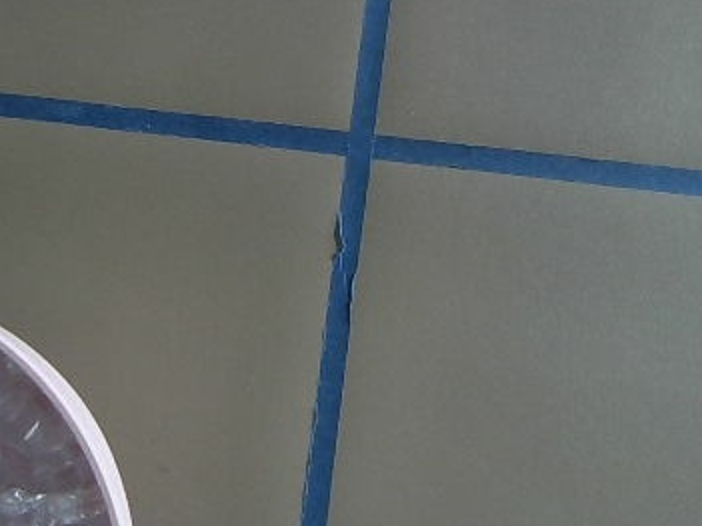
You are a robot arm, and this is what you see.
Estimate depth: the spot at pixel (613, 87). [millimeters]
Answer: 376 mm.
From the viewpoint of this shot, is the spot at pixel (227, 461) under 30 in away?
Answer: Yep.
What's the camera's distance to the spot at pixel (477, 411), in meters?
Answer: 0.38 m.
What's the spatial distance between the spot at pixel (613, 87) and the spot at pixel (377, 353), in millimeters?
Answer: 142 mm.
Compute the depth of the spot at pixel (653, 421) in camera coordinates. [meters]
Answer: 0.38 m.
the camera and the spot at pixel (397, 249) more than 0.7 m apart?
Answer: Nope.
